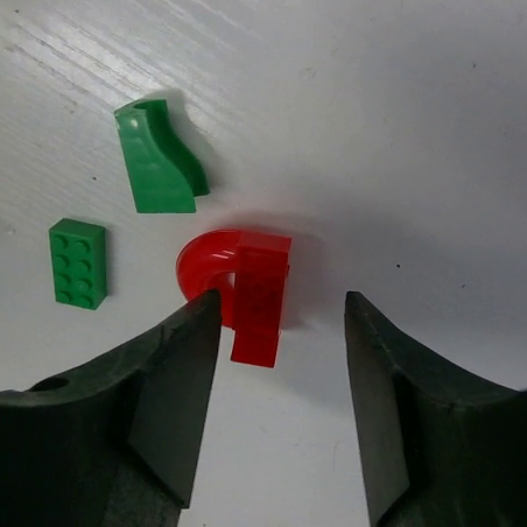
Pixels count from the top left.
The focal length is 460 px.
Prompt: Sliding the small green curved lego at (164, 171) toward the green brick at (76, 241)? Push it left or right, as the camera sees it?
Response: left

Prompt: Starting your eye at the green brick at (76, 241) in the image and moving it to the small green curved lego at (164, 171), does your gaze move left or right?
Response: right

